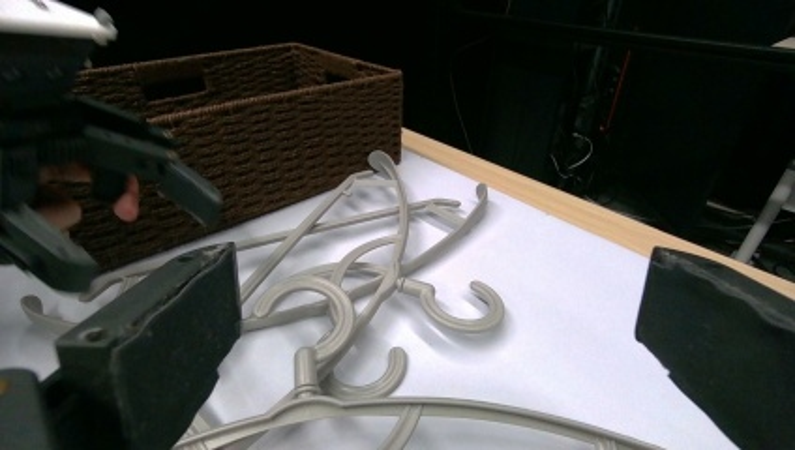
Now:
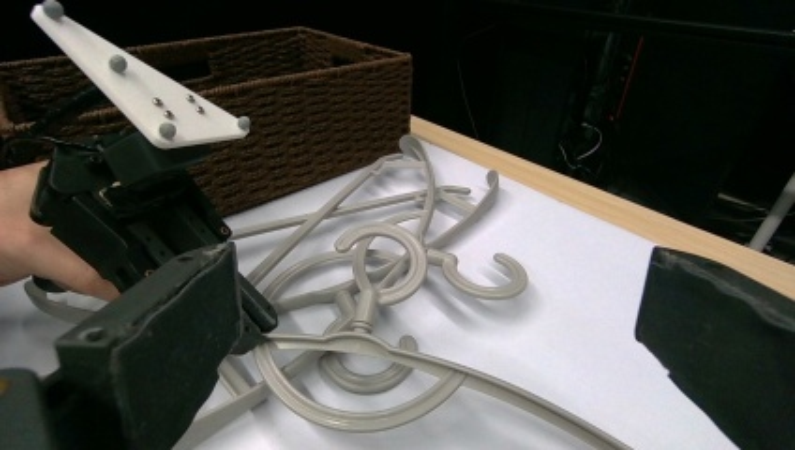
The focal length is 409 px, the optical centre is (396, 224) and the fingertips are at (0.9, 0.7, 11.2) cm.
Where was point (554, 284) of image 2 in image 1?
[540, 296]
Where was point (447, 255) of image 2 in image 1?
[423, 286]
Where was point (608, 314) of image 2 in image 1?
[594, 325]
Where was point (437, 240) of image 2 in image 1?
[424, 255]
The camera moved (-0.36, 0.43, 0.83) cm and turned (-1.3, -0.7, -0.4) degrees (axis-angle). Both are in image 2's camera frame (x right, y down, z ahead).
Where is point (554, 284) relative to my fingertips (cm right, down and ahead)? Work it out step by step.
In image 1: (540, 296)
Lens distortion: small
With the camera's turn undone = (540, 296) rotated by (1.3, 0.7, 0.4) degrees = (545, 288)
Parallax in x = 545 - 554 = -9 px, too small to triangulate
Estimated depth ≈ 33.1 cm
Right of the camera = (x - centre x) * depth / focal length = (554 - 396) * 33.1 / 409 = 12.8 cm
Down from the camera = (y - centre y) * depth / focal length = (284 - 224) * 33.1 / 409 = 4.9 cm
From the fingertips = (right, down, depth) - fingertips = (12.8, 4.9, 33.1) - (0.9, 0.7, 11.2) = (11.9, 4.2, 21.9) cm
Would the fingertips close on that exact spot? no
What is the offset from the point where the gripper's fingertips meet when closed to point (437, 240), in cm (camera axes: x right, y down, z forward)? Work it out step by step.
In image 1: (424, 255)
Lens distortion: small
With the camera's turn undone = (424, 255) rotated by (1.3, 0.7, 0.4) degrees = (429, 246)
Parallax in x = 429 - 437 = -8 px, too small to triangulate
Estimated depth ≈ 36.3 cm
Right of the camera = (x - centre x) * depth / focal length = (437 - 396) * 36.3 / 409 = 3.6 cm
Down from the camera = (y - centre y) * depth / focal length = (240 - 224) * 36.3 / 409 = 1.4 cm
From the fingertips = (right, down, depth) - fingertips = (3.6, 1.4, 36.3) - (0.9, 0.7, 11.2) = (2.7, 0.7, 25.1) cm
Would the fingertips close on that exact spot? no
